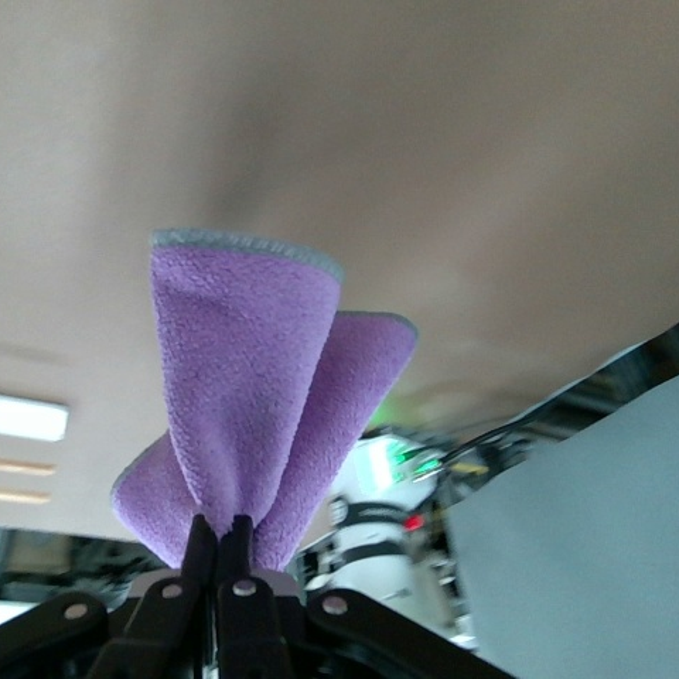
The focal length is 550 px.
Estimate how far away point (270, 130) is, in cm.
48.9
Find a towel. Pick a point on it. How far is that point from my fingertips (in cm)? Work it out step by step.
Where the fingertips would meet: pixel (223, 541), depth ~ 16.4 cm
Towel: pixel (276, 381), depth ~ 16.1 cm
Ahead = object depth - fingertip depth = 16.1 - 16.4 = -0.3 cm
Right of the fingertips ~ 1.6 cm
Down from the fingertips ~ -4.8 cm
Total distance = sqrt(ahead**2 + right**2 + down**2) = sqrt((-0.3)**2 + 1.6**2 + (-4.8)**2) = 5.1 cm
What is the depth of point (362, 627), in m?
0.101
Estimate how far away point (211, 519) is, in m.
0.151
